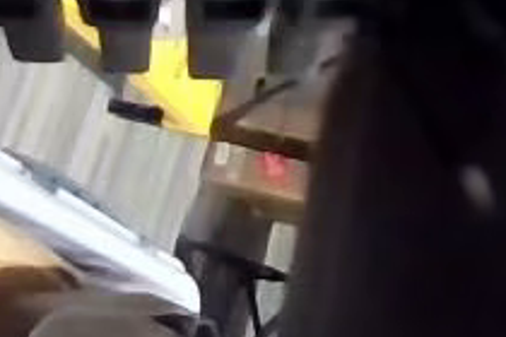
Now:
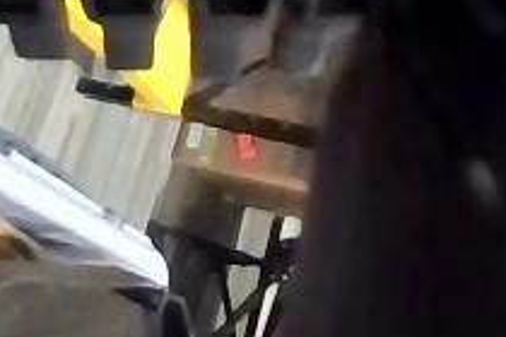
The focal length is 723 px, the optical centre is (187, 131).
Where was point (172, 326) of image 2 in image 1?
out of view
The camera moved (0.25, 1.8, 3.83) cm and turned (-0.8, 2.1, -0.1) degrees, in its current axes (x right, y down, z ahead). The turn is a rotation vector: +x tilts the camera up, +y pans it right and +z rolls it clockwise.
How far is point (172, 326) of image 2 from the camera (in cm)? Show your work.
Same point in image 1: out of view, so can't triangulate
Depth ≈ 51.5 cm
